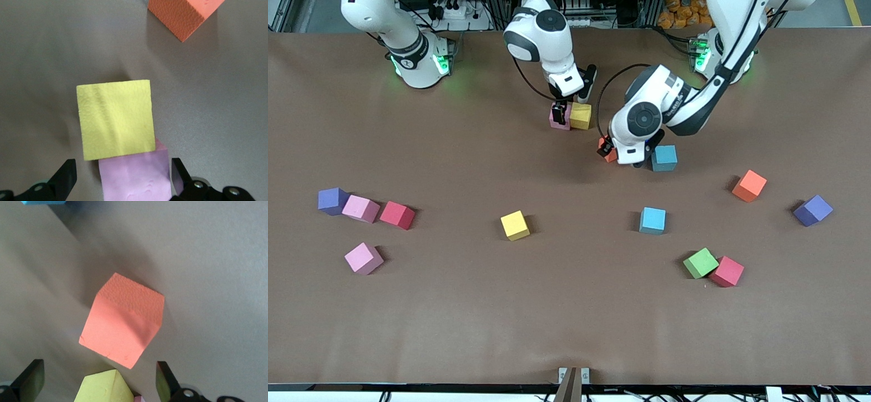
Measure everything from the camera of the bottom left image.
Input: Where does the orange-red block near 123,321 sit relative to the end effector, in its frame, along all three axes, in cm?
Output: right 2cm, up 4cm and forward 0cm
